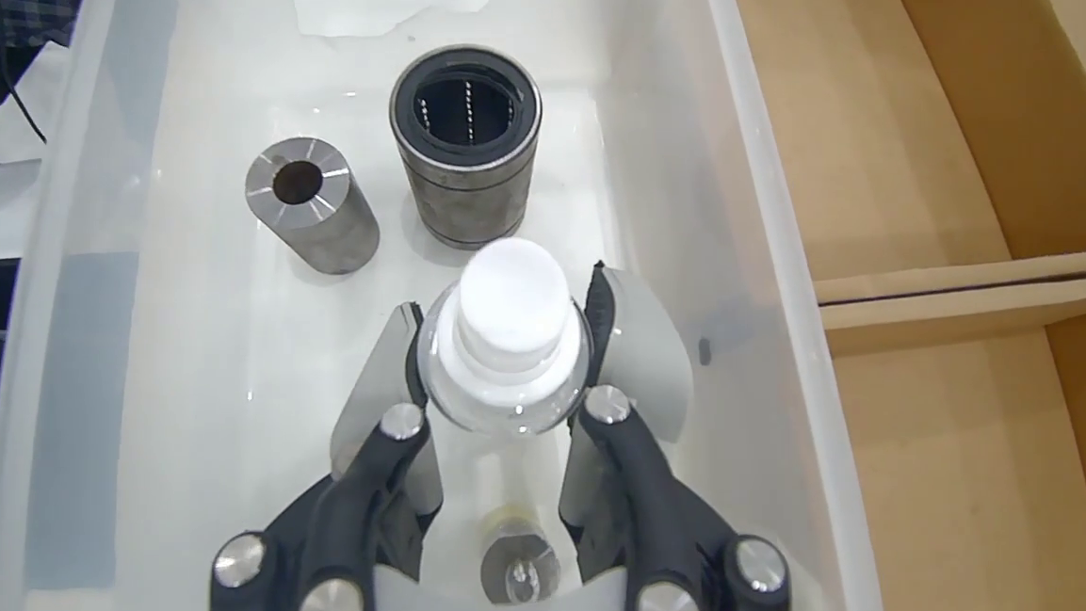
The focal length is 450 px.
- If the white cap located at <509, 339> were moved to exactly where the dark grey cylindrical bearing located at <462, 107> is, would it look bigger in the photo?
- No.
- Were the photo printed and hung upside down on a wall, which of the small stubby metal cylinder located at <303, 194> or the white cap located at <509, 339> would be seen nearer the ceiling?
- The white cap.
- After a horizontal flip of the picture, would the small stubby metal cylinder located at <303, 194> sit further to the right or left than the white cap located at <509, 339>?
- Right.
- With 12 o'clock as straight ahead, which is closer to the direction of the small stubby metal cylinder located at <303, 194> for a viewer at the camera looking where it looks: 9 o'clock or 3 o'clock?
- 9 o'clock.
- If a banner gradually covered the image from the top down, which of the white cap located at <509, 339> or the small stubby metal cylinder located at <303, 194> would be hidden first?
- The small stubby metal cylinder.
